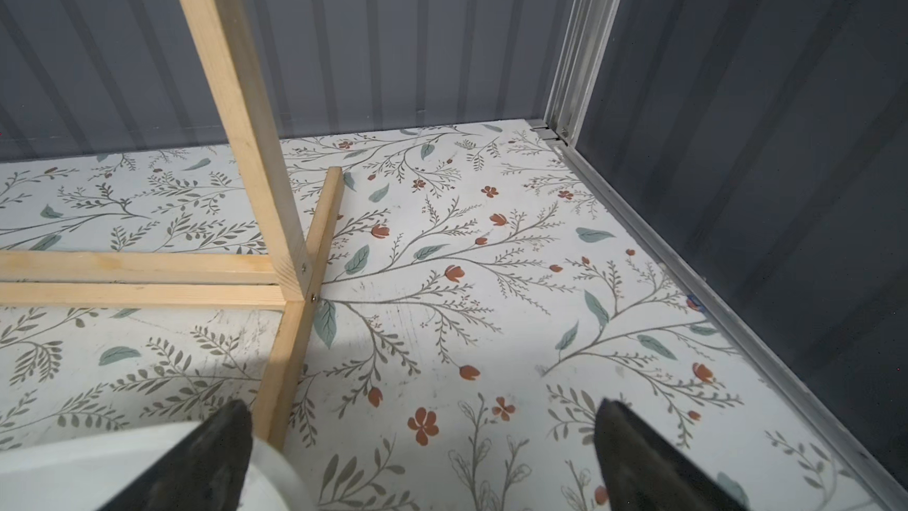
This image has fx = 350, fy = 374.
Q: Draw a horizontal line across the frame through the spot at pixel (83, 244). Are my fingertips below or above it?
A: below
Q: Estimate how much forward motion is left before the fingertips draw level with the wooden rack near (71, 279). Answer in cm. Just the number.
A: 11.3
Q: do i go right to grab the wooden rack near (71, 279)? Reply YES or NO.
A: NO
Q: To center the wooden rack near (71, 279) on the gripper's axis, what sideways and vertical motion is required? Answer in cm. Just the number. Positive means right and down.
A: [-21.9, 3.8]
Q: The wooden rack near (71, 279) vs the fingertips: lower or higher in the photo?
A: higher
